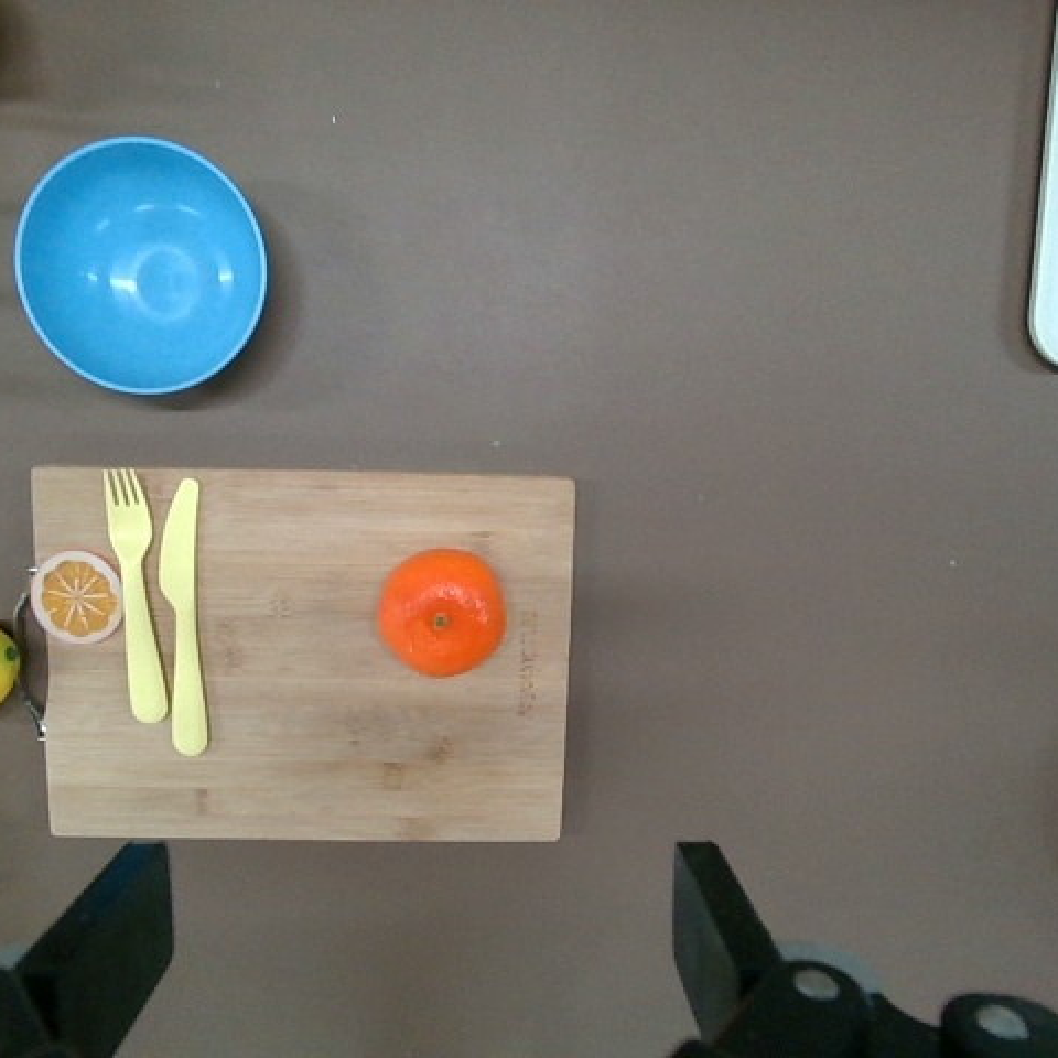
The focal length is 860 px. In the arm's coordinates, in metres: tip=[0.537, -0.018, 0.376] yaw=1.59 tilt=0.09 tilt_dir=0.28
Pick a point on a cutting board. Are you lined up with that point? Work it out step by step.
Cutting board: at (336, 743)
Going straight down, the gripper lands at: (448, 538)
Gap right in the image ≈ -0.075 m
Gap up in the image ≈ -0.130 m
Image right, in the arm's axes = (cos(yaw), sin(yaw)) = (cos(1.59), sin(1.59)) = (-0.019, 1.000)
Image up, in the arm's axes = (-sin(yaw), cos(yaw)) = (-1.000, -0.019)
Move = gap right × image right + gap up × image up = -0.075 × (-0.019, 1.000) + (-0.130) × (-1.000, -0.019) = (0.131, -0.073) m
Goal = tip + move = (0.537, -0.018) + (0.131, -0.073) = (0.668, -0.091) m
Length of the move = √(0.131² + (-0.073)²) = 0.150 m
Lined up (within 0.02 m)? 0.150 ≥ 0.02, so no
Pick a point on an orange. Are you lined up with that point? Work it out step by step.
Orange: at (439, 605)
Going straight down, the gripper lands at: (448, 538)
Gap right in the image ≈ -0.005 m
Gap up in the image ≈ -0.027 m
Image right, in the arm's axes = (cos(yaw), sin(yaw)) = (cos(1.59), sin(1.59)) = (-0.019, 1.000)
Image up, in the arm's axes = (-sin(yaw), cos(yaw)) = (-1.000, -0.019)
Move = gap right × image right + gap up × image up = -0.005 × (-0.019, 1.000) + (-0.027) × (-1.000, -0.019) = (0.027, -0.004) m
Goal = tip + move = (0.537, -0.018) + (0.027, -0.004) = (0.564, -0.022) m
Length of the move = √(0.027² + (-0.004)²) = 0.027 m
Lined up (within 0.02 m)? 0.027 ≥ 0.02, so no
